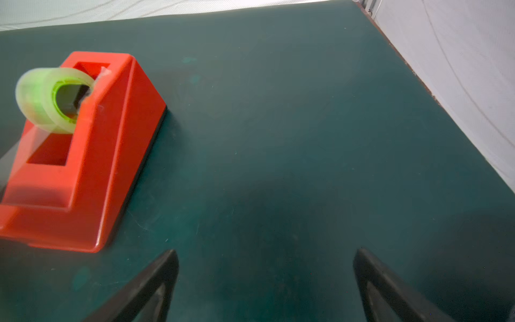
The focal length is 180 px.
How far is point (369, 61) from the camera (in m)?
0.264
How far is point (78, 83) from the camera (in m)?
0.140
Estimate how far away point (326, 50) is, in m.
0.277
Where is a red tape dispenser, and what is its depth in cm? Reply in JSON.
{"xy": [81, 156], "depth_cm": 12.5}
